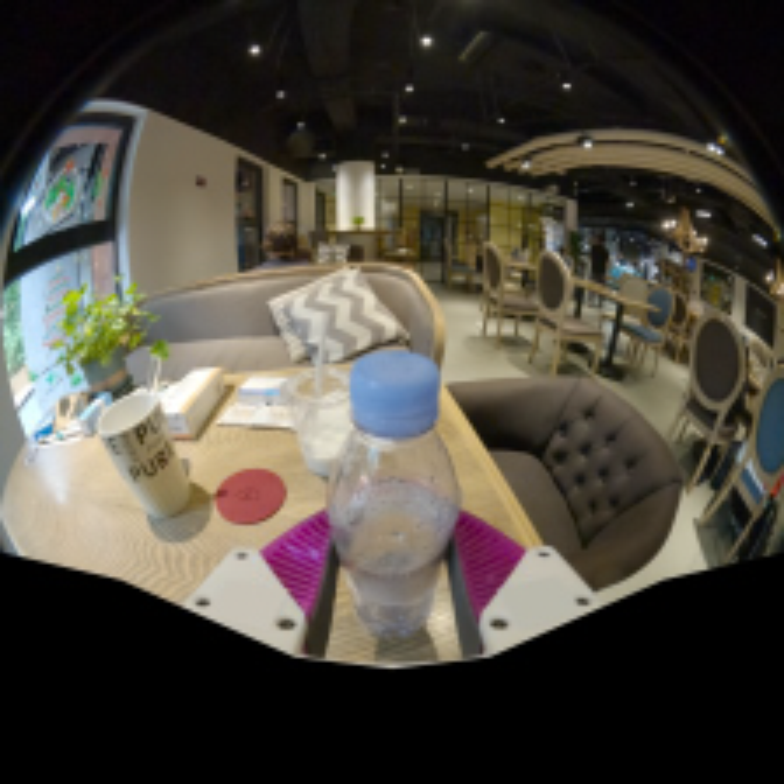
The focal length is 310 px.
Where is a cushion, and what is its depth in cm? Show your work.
Pixel: (355, 320)
Edge pixels: (304, 347), (375, 302)
Span in pixels = √((375 − 304)² + (347 − 302)²) = 84 px
True span ≈ 35.3 cm
Depth = focal length × true span ÷ span in pixels = 310 × 35.3 ÷ 84 = 130.3 cm
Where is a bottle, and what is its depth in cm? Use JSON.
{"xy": [393, 491], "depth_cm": 9.1}
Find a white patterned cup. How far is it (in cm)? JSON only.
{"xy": [134, 435], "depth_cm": 21.3}
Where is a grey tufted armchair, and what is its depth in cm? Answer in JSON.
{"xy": [596, 484], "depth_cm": 54.3}
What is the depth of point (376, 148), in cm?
398.2
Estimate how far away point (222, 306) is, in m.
1.36
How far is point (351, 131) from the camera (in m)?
3.31
